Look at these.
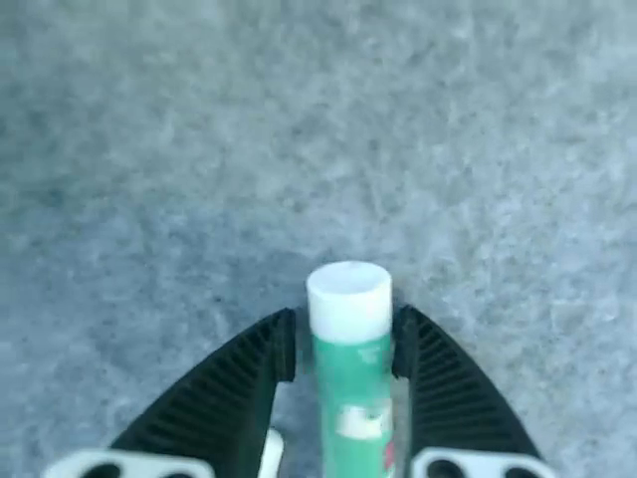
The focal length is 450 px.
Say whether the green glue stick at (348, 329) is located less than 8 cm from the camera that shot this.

No

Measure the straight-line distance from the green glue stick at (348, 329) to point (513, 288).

Around 4.6 cm.

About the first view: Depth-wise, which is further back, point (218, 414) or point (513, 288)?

My answer is point (513, 288).

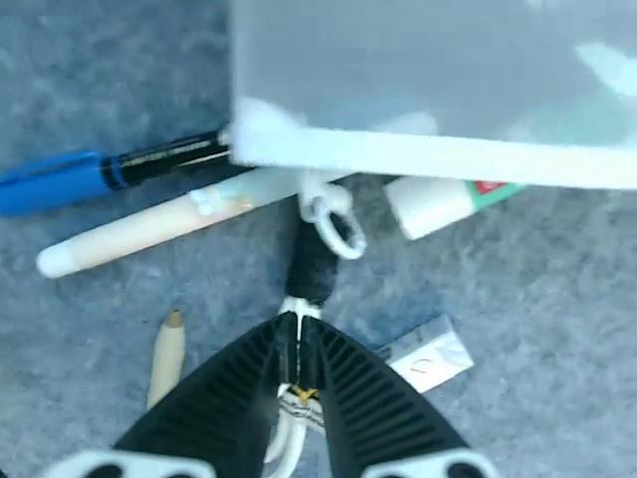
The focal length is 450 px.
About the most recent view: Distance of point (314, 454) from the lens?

Looks like 18.5 cm.

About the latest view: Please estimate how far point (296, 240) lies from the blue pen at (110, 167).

They're about 6.4 cm apart.

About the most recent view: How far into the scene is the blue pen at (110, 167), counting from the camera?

Close to 14.3 cm.

